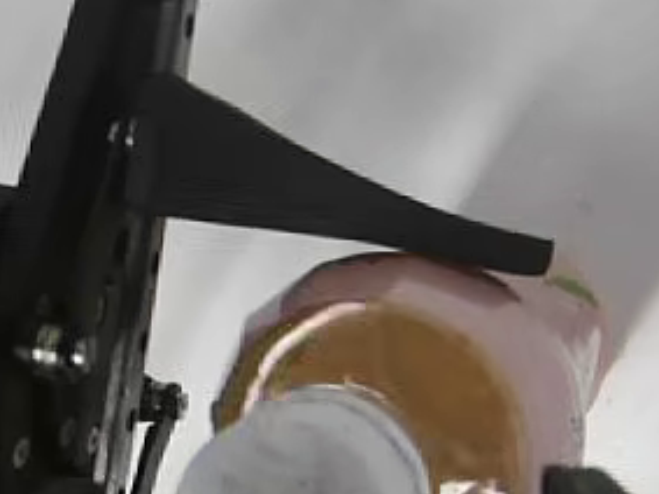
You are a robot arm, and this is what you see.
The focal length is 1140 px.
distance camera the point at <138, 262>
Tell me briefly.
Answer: Close to 8.3 in.
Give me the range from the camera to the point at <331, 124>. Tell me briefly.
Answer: Around 14.3 in.
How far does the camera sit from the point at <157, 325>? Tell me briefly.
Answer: Roughly 15.2 in from the viewpoint.
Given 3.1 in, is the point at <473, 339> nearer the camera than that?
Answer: No
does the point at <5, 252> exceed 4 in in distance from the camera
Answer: Yes
